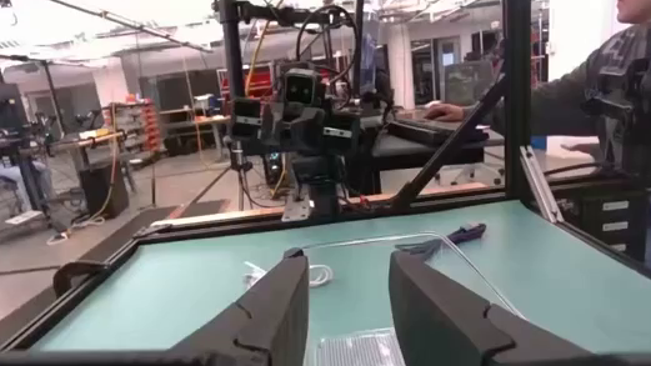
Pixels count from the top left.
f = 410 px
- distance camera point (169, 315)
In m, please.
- 0.445 metres
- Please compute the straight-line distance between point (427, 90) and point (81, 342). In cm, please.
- 411.0 centimetres
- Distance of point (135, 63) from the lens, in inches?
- 170.5 inches
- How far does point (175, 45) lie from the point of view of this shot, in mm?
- 4307 millimetres
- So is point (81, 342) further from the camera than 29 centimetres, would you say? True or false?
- true
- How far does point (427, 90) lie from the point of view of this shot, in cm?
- 415.8 centimetres
